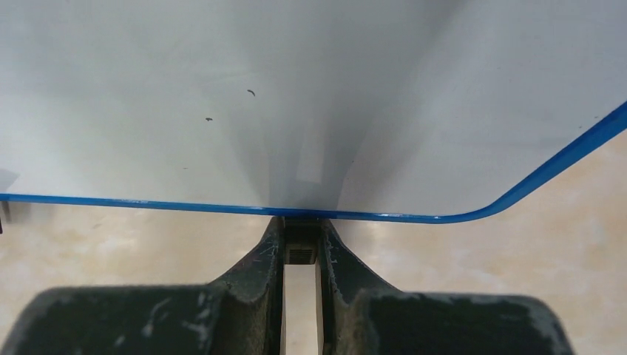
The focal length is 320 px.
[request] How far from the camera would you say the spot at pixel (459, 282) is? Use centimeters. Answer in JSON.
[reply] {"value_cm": 16.0}
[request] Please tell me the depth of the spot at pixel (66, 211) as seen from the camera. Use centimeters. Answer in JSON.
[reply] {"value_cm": 15.5}
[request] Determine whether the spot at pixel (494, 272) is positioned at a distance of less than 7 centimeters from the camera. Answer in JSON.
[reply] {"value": false}
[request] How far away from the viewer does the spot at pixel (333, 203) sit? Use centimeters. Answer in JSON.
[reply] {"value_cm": 14.1}
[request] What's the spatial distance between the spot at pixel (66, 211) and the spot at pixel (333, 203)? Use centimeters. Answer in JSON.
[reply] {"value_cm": 13.0}
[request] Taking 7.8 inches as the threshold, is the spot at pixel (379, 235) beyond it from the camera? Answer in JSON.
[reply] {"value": false}
